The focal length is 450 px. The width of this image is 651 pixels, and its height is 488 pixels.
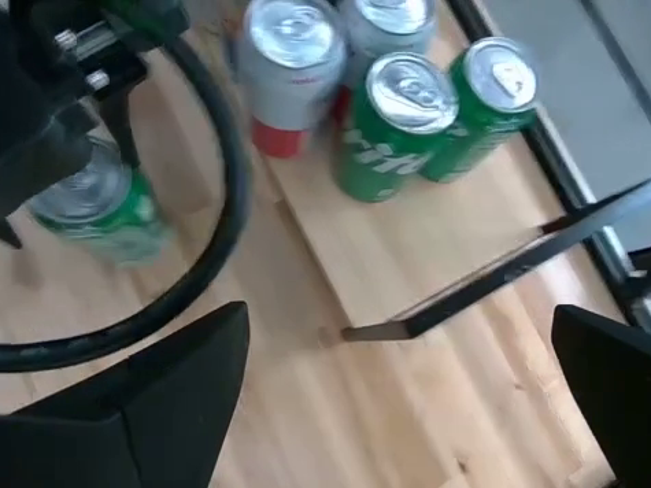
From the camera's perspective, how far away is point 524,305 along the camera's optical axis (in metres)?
0.42

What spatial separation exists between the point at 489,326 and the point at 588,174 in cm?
136.2

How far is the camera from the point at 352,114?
0.28 metres

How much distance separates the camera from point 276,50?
25.7 centimetres

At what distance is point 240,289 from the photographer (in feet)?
1.28

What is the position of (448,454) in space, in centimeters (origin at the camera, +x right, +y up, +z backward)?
(11.0, -18.6, -38.2)

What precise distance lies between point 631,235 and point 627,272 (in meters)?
1.27

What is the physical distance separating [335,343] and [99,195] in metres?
0.22

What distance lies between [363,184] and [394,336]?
131mm

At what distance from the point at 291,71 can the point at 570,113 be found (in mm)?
1616

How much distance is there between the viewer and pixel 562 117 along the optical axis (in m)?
1.52

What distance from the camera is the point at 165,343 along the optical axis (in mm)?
83

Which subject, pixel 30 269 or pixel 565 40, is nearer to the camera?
pixel 30 269

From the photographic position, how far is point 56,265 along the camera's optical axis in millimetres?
373

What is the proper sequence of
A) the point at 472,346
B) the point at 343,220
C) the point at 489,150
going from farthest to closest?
the point at 472,346, the point at 343,220, the point at 489,150

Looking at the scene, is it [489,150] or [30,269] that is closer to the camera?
[489,150]

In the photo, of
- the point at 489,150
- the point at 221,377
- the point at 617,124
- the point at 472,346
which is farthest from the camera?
the point at 617,124

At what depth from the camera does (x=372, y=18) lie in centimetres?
27.3

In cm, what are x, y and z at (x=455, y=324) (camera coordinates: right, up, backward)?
(12.3, -7.6, -40.9)

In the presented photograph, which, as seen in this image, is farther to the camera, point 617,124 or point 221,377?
point 617,124

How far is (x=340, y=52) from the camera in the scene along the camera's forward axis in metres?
0.27

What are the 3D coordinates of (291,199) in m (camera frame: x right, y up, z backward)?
(-0.026, 0.036, -0.366)

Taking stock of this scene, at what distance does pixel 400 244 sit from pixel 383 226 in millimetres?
21
